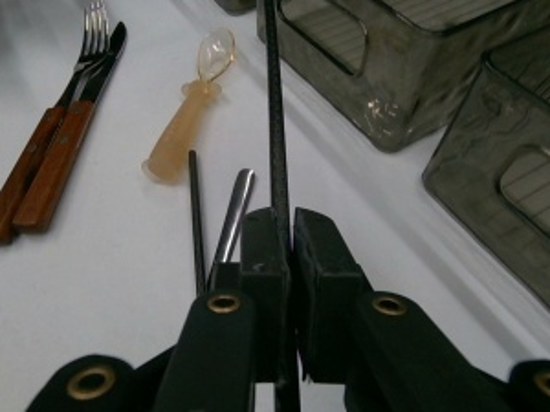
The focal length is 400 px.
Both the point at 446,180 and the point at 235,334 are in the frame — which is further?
the point at 446,180

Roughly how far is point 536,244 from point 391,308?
134 mm

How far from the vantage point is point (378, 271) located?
19.1cm

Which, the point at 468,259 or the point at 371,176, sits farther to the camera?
the point at 371,176

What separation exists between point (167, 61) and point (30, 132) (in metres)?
0.107

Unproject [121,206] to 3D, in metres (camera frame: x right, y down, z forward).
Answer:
(-0.084, 0.000, 0.211)

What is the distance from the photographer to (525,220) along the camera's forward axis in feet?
0.569

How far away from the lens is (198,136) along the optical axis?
9.56 inches

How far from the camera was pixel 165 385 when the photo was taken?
0.050m

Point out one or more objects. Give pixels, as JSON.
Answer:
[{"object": "chopstick", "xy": [274, 119]}]

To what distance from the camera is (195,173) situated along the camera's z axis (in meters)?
0.222

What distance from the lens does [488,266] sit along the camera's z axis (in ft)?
0.639

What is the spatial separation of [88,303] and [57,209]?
62mm

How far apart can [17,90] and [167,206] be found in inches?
6.29

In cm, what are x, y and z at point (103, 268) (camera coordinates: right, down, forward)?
(-8.4, 3.1, 18.9)

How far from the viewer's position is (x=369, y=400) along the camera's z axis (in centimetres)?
6.7

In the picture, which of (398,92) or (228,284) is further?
(398,92)

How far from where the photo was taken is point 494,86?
0.161m
